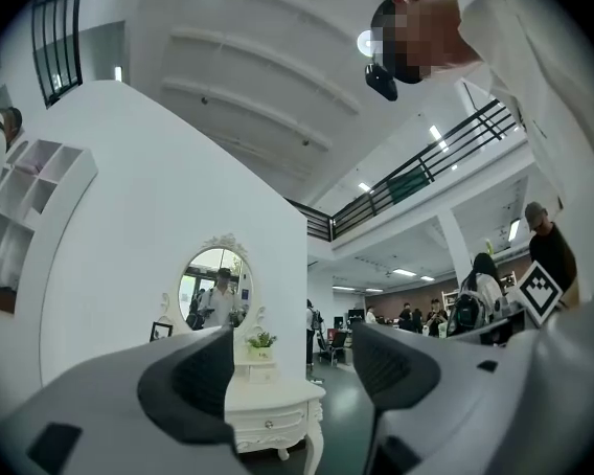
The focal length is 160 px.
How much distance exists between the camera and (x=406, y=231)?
2.389 m

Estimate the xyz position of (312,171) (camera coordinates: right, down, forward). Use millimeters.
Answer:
(556, -2452, 5594)

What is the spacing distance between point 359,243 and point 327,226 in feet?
3.718

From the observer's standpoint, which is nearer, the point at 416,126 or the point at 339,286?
the point at 416,126

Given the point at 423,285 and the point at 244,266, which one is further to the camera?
the point at 423,285

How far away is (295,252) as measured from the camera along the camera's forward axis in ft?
4.443

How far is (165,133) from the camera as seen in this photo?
1081 mm

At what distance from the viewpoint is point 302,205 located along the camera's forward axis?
4.036 m

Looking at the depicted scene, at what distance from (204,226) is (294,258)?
2.439 feet

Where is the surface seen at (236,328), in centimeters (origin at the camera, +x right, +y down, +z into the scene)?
(-37.0, 55.3, 84.6)

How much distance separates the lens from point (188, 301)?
790 millimetres

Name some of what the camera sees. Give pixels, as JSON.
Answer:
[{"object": "mirror", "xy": [214, 286]}, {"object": "table", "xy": [271, 401]}]

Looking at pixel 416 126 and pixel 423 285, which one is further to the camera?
pixel 423 285

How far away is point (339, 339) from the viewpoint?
3.750 meters

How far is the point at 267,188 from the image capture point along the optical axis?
1.471 meters

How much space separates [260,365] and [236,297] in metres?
0.447

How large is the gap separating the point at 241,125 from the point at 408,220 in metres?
5.055

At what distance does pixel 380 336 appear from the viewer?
5.9 centimetres
